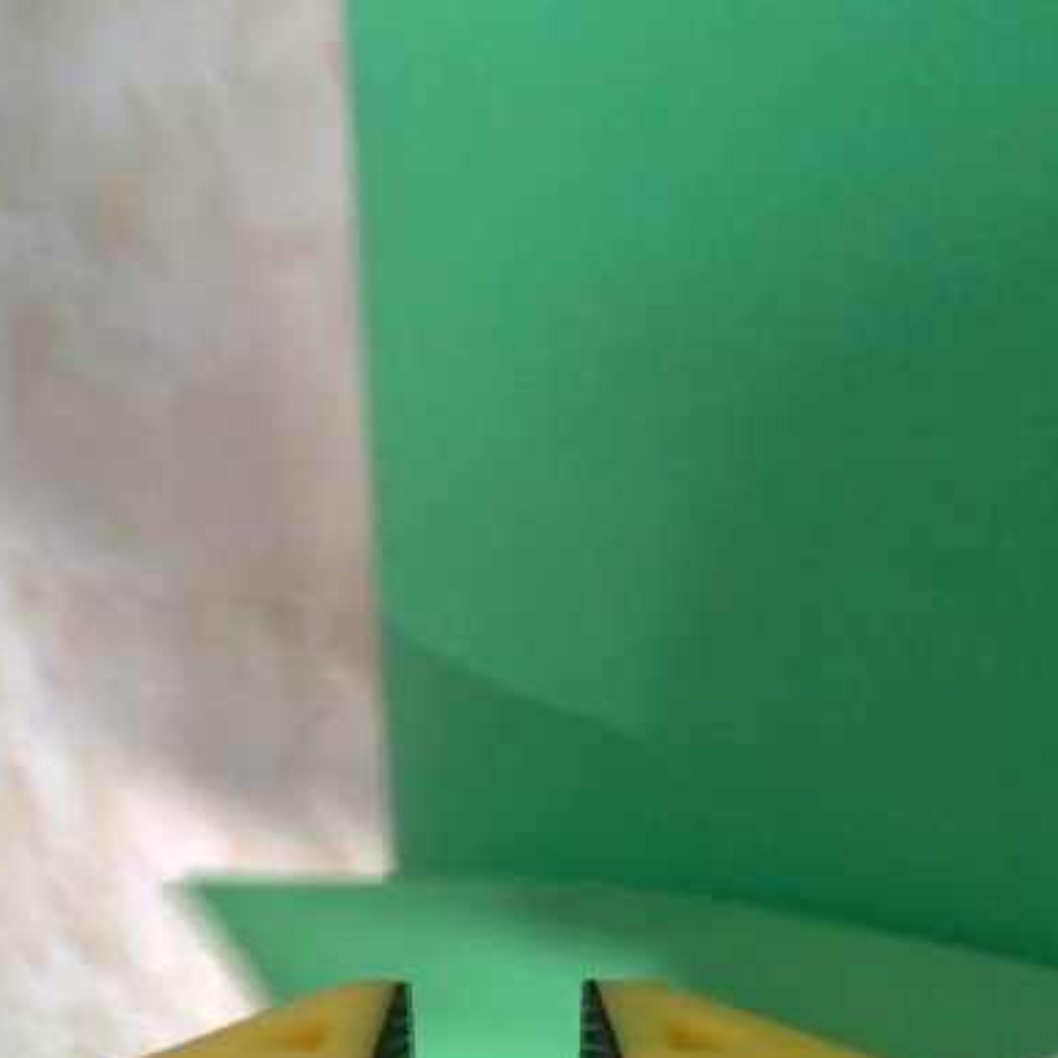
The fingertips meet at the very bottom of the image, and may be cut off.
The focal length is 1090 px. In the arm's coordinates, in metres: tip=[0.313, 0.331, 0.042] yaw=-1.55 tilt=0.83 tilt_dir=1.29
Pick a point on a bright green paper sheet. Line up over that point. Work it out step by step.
Bright green paper sheet: at (861, 322)
Spot straight below the gripper: (697, 918)
Offset right in the picture ≈ 0.013 m
Offset up in the picture ≈ 0.059 m
Picture right, in the arm's axes = (cos(yaw), sin(yaw)) = (cos(-1.55), sin(-1.55)) = (0.021, -1.000)
Picture up, in the arm's axes = (-sin(yaw), cos(yaw)) = (1.000, 0.021)
Move = offset right · picture right + offset up · picture up = 0.013 · (0.021, -1.000) + 0.059 · (1.000, 0.021) = (0.059, -0.012) m
Target = tip + move = (0.313, 0.331) + (0.059, -0.012) = (0.372, 0.319) m
Length of the move = √(0.059² + (-0.012)²) = 0.060 m
Lined up to begin with (within 0.02 m)? 0.060 ≥ 0.02, so no
